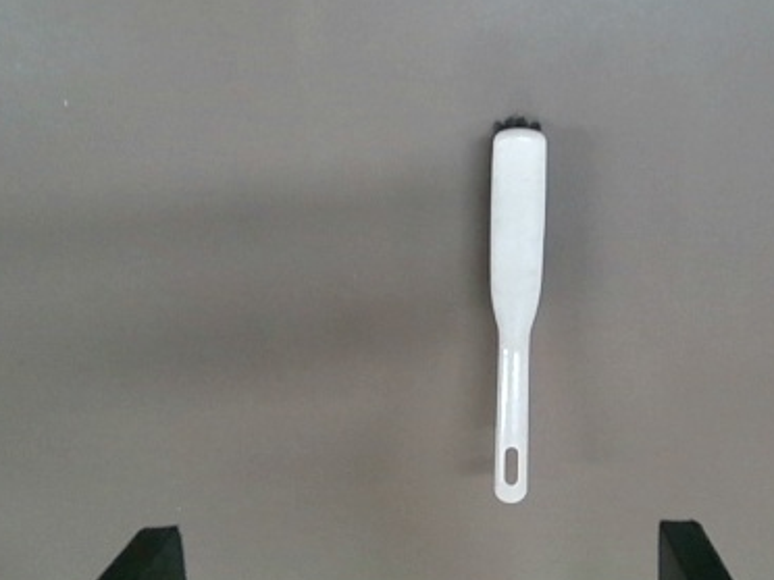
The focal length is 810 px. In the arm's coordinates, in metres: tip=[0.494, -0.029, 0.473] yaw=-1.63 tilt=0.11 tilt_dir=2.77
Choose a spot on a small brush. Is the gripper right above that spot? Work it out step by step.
Small brush: pixel (519, 142)
Where the gripper would land: (475, 185)
Error right in the picture ≈ 0.034 m
Error up in the picture ≈ 0.039 m
Picture right, in the arm's axes = (cos(yaw), sin(yaw)) = (cos(-1.63), sin(-1.63)) = (-0.059, -0.998)
Picture up, in the arm's axes = (-sin(yaw), cos(yaw)) = (0.998, -0.059)
Move = error right · picture right + error up · picture up = 0.034 · (-0.059, -0.998) + 0.039 · (0.998, -0.059) = (0.037, -0.036) m
Target = tip + move = (0.494, -0.029) + (0.037, -0.036) = (0.531, -0.065) m
Length of the move = √(0.037² + (-0.036)²) = 0.052 m
Lined up (within 0.02 m)? 0.052 ≥ 0.02, so no
